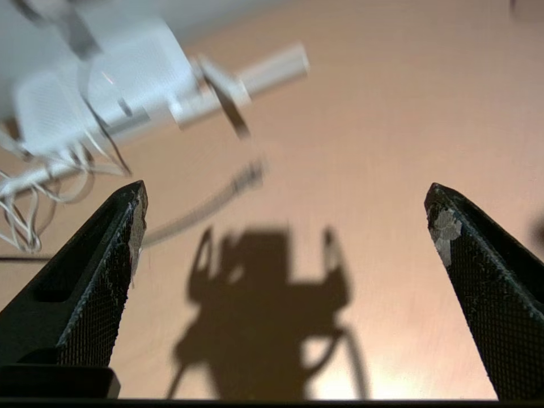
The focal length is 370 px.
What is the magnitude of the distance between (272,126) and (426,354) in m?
0.271

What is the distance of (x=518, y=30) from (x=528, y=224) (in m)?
0.257

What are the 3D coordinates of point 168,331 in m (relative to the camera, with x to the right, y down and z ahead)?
(-0.092, 0.114, 0.320)

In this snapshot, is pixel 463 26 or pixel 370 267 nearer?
pixel 370 267

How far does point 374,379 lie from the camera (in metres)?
0.285

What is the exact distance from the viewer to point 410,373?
0.285 m

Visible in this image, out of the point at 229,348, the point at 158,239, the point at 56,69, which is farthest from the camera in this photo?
the point at 56,69

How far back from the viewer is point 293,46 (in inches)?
18.83

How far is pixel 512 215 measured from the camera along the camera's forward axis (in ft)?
1.140

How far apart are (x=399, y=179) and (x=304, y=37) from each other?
24.2 centimetres

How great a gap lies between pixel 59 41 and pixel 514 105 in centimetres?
50.6

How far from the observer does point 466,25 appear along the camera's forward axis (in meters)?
0.461

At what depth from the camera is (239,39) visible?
1.623 ft

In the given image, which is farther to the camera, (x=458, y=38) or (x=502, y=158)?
(x=458, y=38)

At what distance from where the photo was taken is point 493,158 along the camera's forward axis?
0.369 m

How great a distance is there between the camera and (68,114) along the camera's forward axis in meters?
0.393

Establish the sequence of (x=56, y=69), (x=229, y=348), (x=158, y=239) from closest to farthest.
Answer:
(x=229, y=348) → (x=158, y=239) → (x=56, y=69)

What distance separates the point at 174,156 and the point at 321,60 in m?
0.217

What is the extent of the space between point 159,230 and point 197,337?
11.5 centimetres

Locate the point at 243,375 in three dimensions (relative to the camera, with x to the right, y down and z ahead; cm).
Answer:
(-2.3, 13.9, 29.4)

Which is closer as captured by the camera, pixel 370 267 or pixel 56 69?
pixel 370 267

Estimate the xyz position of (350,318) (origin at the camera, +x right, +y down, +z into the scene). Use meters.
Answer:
(0.066, 0.097, 0.309)

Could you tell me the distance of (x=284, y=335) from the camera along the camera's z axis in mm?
306
